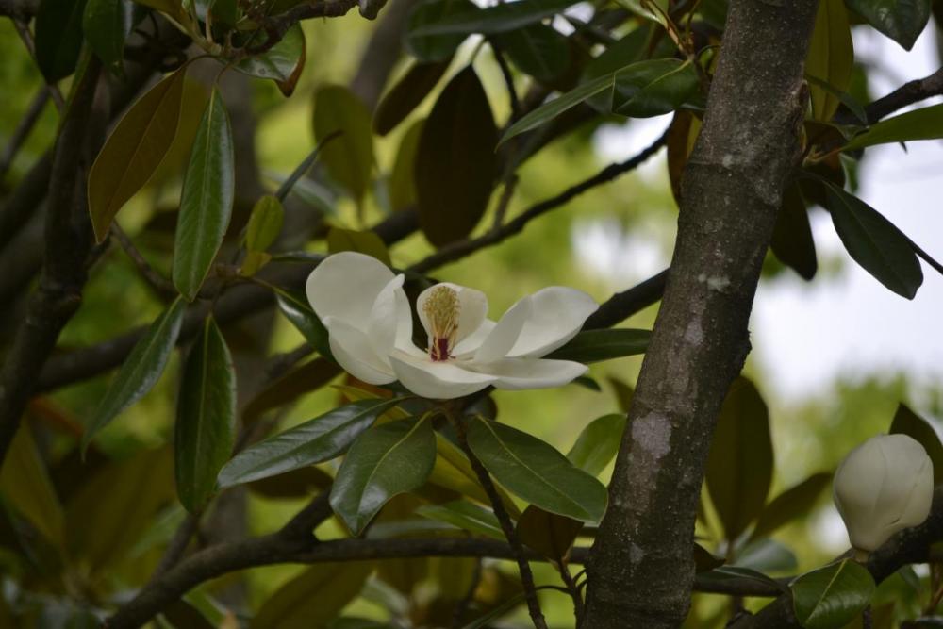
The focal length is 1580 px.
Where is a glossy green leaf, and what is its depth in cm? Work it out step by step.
Pixel: (205, 200)
Edges: (190, 300), (218, 91)
Size in pixels = √((218 − 190)² + (300 − 91)²) = 211 px
Physical size ≈ 14.6 cm
Depth = focal length × physical size / size in pixels = 1580 × 14.6 / 211 = 109.3 cm
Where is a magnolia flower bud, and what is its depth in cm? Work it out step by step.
Pixel: (883, 488)
Edges: (852, 545), (912, 438)
Size in pixels = √((912 − 852)² + (545 − 438)²) = 123 px
Physical size ≈ 8.1 cm
Depth = focal length × physical size / size in pixels = 1580 × 8.1 / 123 = 104.0 cm
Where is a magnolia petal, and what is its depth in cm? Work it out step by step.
Pixel: (531, 372)
Edges: (471, 368), (586, 372)
Size in pixels = √((586 − 471)² + (372 − 368)²) = 115 px
Physical size ≈ 7.5 cm
Depth = focal length × physical size / size in pixels = 1580 × 7.5 / 115 = 103.0 cm
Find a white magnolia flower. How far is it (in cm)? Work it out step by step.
Pixel: (449, 331)
Edges: (316, 311), (585, 368)
Size in pixels = √((585 − 316)² + (368 − 311)²) = 275 px
Physical size ≈ 18.4 cm
Depth = focal length × physical size / size in pixels = 1580 × 18.4 / 275 = 105.7 cm
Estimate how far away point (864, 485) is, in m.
1.050
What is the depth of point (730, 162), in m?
0.975
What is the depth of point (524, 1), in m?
1.253
